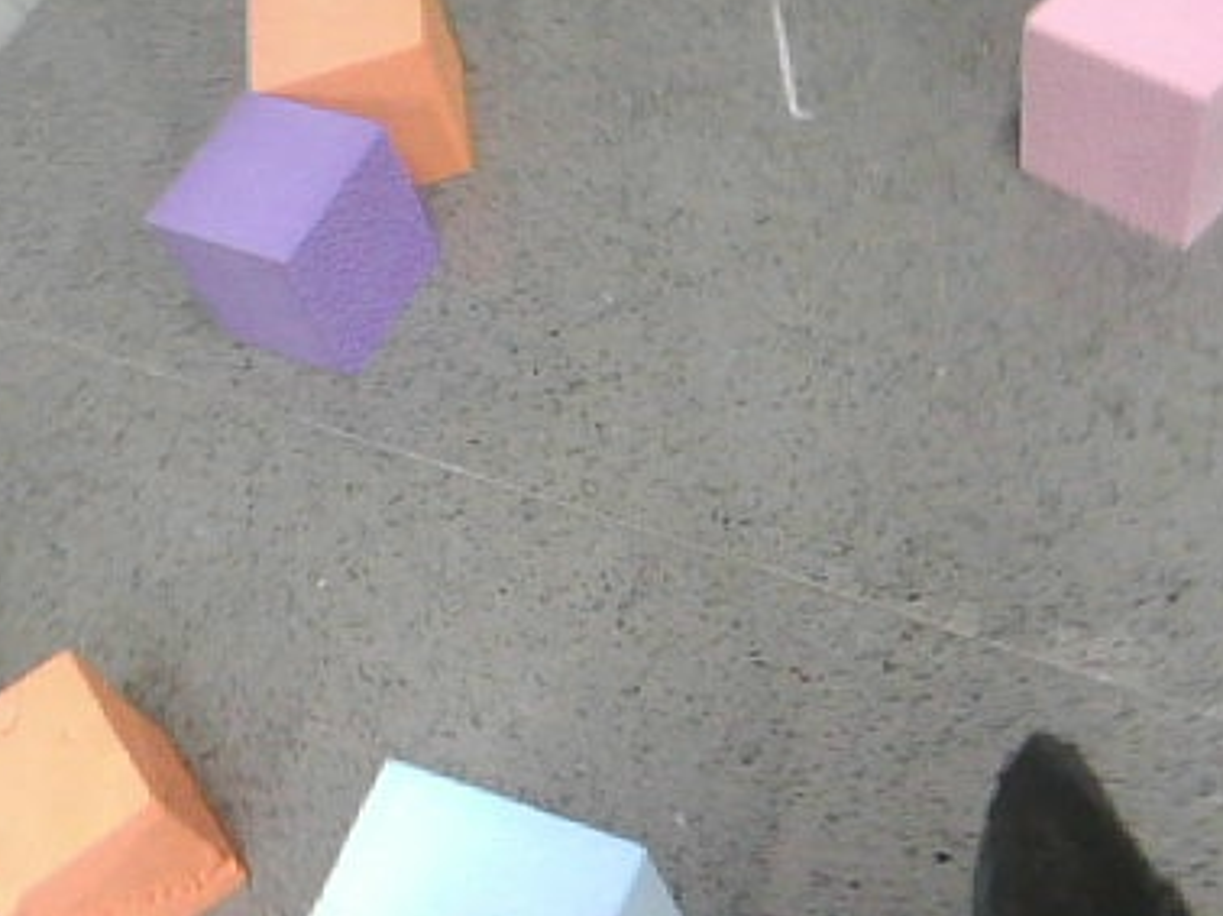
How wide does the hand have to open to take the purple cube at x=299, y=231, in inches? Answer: 3.3 in, roughly.
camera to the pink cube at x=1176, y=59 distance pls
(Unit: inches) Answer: The depth is 17.2 in.
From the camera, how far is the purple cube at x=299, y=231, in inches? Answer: It's 19.5 in away.
